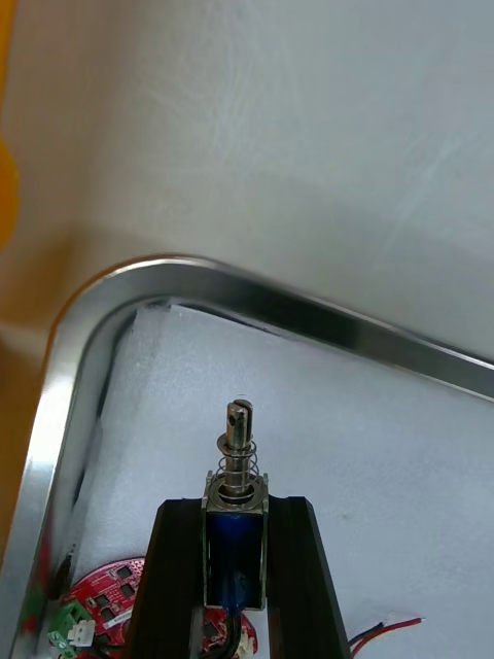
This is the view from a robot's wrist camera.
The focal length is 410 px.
Need depth of the metal tray near column 257, row 293 from the camera. (in centimeters)
Answer: Roughly 11.3 centimeters.
How far does the surface at column 160, row 169 lie from the point of view of this shot in centimeters?
Answer: Roughly 13.0 centimeters.
Tell me the distance from the viewpoint to the surface at column 110, row 24. (in centimeters)
Answer: Roughly 11.7 centimeters.
If I'm looking through this camera, how far away is the surface at column 72, row 544 in centimeters?
Answer: Roughly 17.0 centimeters.
Report the depth value at the surface at column 324, row 182. (in centimeters)
Answer: Roughly 13.2 centimeters.
Estimate depth: the surface at column 290, row 428. (in centimeters)
Answer: Roughly 15.7 centimeters.
Would you say the surface at column 113, row 77 sits under 30 centimeters away from the camera? (Y/N)
Answer: Y.
